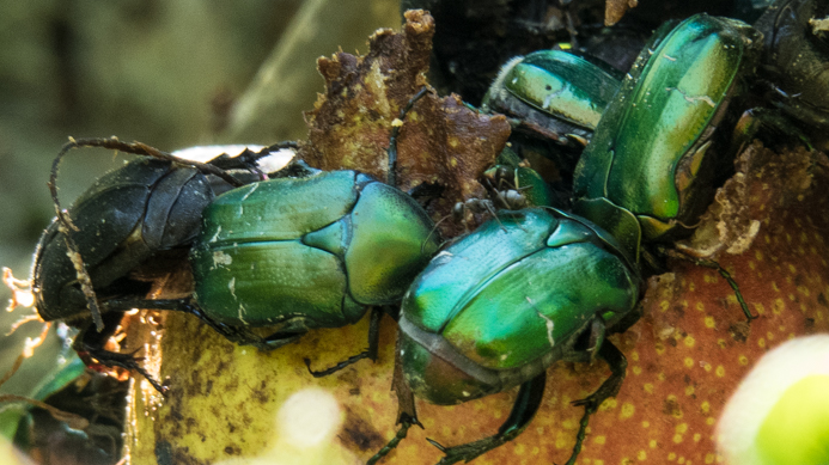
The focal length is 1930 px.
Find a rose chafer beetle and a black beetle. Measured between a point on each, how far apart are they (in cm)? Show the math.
Rose chafer beetle: pixel (514, 319), depth: about 13.6 cm
Black beetle: pixel (126, 238), depth: about 14.9 cm
Difference across the image: about 3.0 cm
Depth difference = 14.9 - 13.6 = 1.3 cm
Straight-line distance = sqrt(difference across the image^2 + depth difference^2) = sqrt(3.0^2 + 1.3^2) = 3.3 cm
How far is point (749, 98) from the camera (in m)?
0.148
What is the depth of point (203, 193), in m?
0.150
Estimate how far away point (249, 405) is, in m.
0.145
